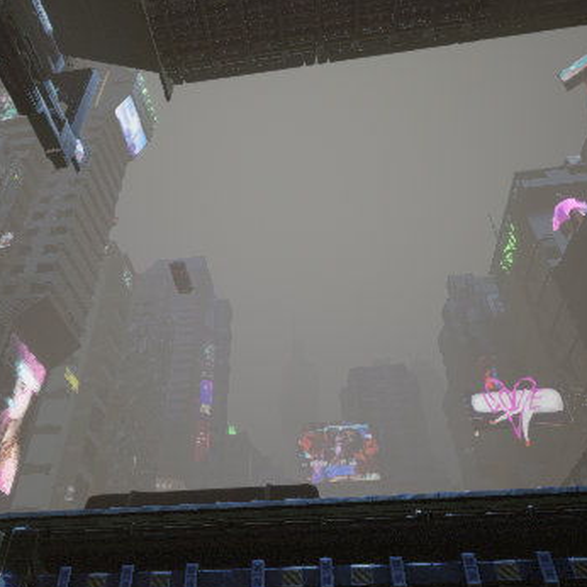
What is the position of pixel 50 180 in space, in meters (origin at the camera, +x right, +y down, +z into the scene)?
(-31.67, -14.45, 68.41)

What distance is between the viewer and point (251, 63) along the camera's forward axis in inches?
817

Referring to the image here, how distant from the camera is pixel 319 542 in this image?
10607mm

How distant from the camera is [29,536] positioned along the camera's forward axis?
37.1 ft

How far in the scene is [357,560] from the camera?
1082cm

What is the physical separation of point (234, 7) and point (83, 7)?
695cm

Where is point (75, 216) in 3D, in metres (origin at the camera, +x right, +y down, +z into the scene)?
(-26.62, -9.24, 64.22)

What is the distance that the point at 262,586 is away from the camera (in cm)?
1021

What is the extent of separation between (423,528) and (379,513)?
99 cm

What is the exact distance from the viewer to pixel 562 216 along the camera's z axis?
7211 centimetres

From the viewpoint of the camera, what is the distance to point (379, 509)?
36.4 feet

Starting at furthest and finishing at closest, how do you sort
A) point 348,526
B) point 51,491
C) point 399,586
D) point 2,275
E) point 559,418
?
point 559,418 > point 51,491 > point 2,275 > point 348,526 > point 399,586

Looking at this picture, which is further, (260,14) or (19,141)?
(19,141)

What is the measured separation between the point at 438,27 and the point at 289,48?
5290 mm

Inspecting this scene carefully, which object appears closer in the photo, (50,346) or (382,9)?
(382,9)

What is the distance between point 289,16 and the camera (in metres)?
19.1

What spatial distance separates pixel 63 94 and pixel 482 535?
22.2 metres

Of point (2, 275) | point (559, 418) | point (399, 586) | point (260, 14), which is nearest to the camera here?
point (399, 586)

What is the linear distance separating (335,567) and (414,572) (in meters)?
1.50

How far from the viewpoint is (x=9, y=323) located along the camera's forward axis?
172 feet

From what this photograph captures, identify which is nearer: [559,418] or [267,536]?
[267,536]

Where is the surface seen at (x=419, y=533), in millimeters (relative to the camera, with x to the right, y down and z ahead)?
(2391, 4657, 10536)

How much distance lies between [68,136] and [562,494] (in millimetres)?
18804
